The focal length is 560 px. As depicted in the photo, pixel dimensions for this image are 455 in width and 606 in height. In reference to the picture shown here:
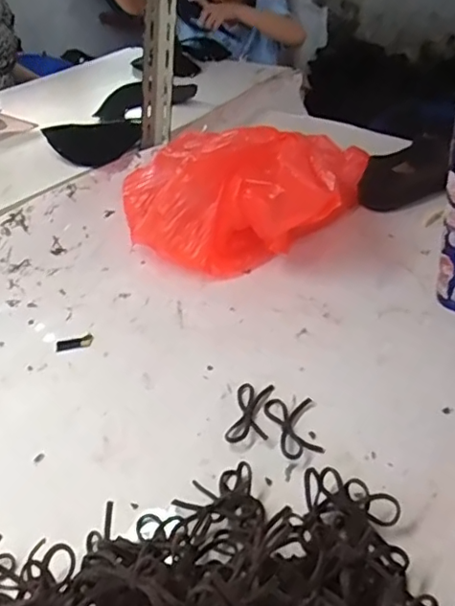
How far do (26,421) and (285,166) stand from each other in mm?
382

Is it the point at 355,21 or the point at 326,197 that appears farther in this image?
the point at 355,21

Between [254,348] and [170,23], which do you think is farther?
[170,23]

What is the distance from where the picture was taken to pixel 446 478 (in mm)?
456

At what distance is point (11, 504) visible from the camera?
0.48m

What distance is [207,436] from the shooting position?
51.9 cm

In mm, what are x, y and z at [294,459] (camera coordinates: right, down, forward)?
(56, 130, 485)

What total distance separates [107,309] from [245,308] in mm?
167

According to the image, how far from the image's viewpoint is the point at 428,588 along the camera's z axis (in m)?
0.40

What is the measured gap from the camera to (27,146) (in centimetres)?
86.9

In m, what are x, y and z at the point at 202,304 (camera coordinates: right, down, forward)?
(-0.030, 0.002, 0.672)

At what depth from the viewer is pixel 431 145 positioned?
0.80 m

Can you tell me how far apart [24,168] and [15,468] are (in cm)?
48.2

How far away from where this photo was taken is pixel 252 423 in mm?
517

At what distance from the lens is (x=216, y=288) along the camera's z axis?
2.256ft

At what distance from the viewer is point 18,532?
1.516 ft

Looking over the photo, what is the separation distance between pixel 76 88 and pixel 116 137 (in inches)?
20.78

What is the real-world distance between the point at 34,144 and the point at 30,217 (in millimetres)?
201

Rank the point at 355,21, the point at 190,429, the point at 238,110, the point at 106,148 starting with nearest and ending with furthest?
1. the point at 190,429
2. the point at 106,148
3. the point at 238,110
4. the point at 355,21

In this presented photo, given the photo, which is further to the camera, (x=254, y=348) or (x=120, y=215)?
(x=120, y=215)

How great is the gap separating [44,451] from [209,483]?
0.16 metres

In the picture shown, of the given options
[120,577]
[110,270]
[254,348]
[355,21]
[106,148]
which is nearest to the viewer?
[120,577]

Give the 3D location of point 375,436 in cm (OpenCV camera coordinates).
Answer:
(12.8, 11.4, 49.9)
